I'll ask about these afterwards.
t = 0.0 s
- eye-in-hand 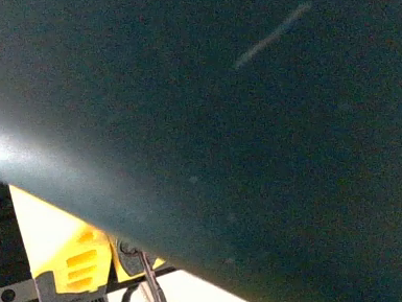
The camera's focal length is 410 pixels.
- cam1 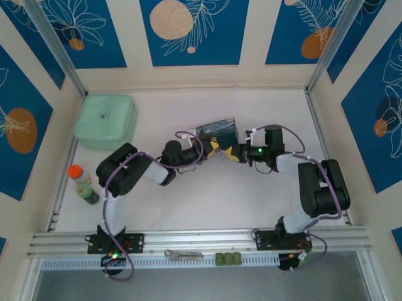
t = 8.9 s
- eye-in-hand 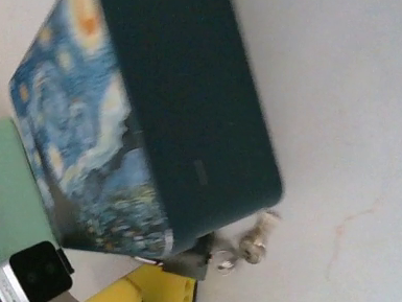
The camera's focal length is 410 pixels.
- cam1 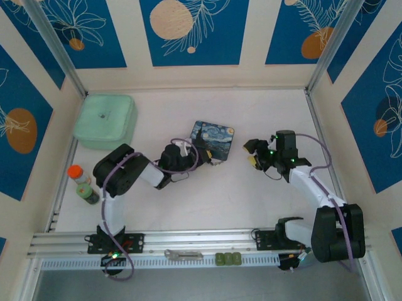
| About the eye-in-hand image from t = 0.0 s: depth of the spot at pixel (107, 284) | 14.9 cm. |
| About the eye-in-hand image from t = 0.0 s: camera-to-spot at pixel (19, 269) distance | 17.1 cm. |
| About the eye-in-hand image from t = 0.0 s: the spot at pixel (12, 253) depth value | 16.6 cm. |
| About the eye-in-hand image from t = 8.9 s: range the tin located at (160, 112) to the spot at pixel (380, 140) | 9.0 cm. |
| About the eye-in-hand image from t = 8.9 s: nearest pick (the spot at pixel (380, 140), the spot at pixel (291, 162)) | The spot at pixel (380, 140). |
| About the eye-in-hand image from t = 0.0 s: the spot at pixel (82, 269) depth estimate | 12.6 cm. |
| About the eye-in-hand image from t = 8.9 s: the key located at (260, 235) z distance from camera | 23.3 cm. |
